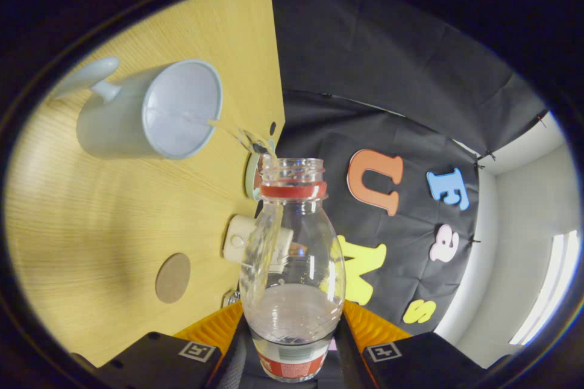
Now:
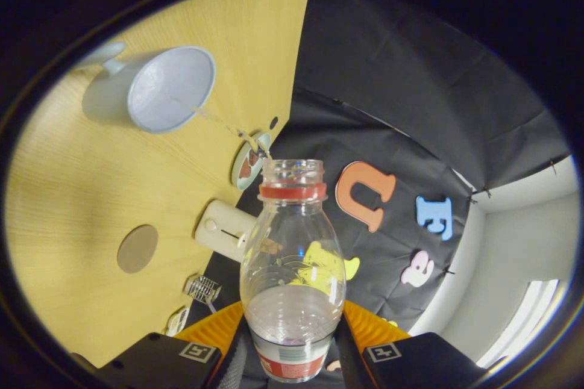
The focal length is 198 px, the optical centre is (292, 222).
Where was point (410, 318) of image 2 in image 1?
[447, 295]
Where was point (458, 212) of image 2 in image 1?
[469, 180]
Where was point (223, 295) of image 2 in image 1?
hidden
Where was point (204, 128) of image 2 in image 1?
[209, 147]
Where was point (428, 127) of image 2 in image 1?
[419, 104]
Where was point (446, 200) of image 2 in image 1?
[455, 171]
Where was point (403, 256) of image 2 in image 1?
[427, 233]
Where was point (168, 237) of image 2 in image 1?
[199, 261]
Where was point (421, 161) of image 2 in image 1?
[422, 137]
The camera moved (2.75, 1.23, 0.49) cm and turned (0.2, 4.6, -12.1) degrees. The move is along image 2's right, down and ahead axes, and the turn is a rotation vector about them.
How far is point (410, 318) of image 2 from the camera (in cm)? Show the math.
Match in image 1: (447, 295)
Lens distortion: too large to triangulate
Estimated depth ~ 98.0 cm
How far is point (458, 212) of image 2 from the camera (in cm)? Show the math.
Match in image 1: (469, 180)
Lens distortion: too large to triangulate
Estimated depth ~ 100.3 cm
